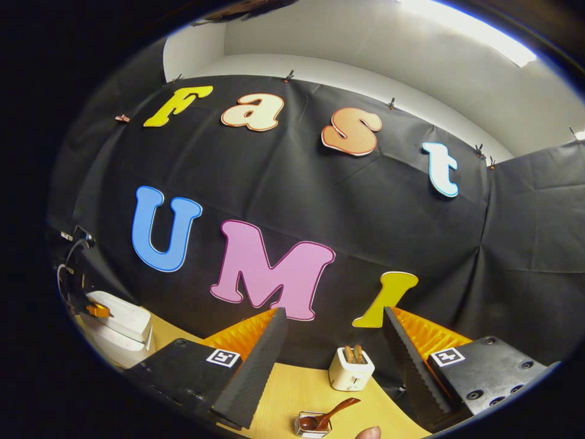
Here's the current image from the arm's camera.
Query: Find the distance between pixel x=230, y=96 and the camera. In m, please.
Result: 0.63
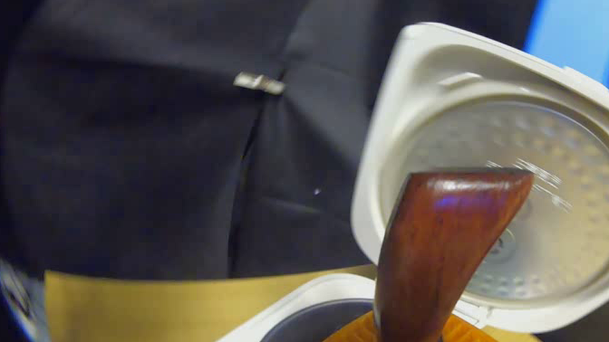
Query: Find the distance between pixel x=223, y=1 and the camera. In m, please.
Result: 0.49
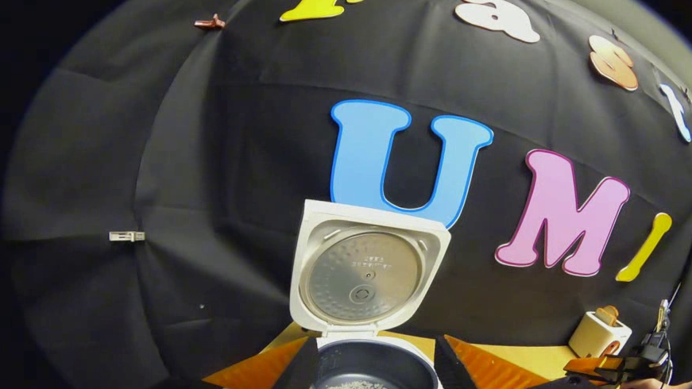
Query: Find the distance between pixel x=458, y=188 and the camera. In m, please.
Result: 0.49
